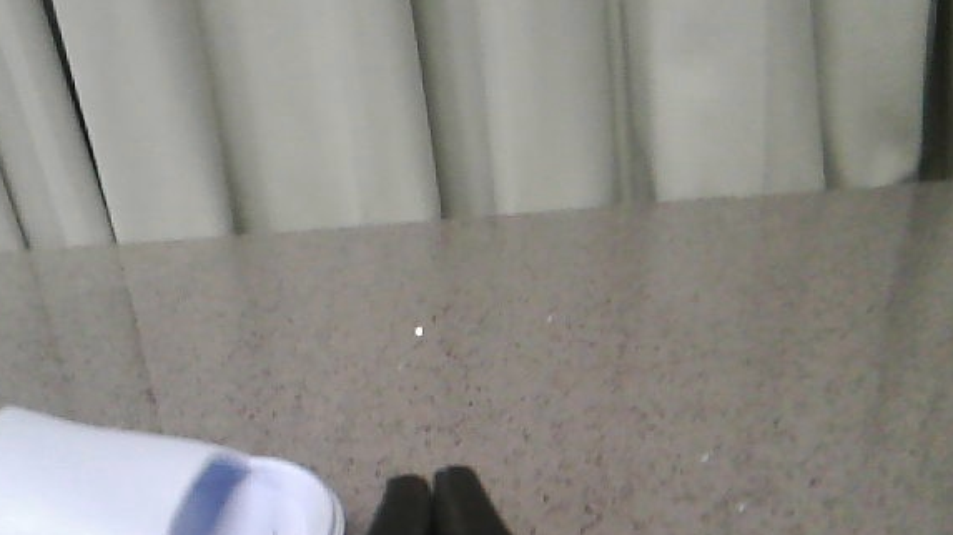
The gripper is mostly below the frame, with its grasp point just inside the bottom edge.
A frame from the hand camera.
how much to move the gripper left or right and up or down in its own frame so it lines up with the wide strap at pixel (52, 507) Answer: Left by 11.4 centimeters, down by 7.1 centimeters.
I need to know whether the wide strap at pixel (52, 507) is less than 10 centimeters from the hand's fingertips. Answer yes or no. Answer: No.
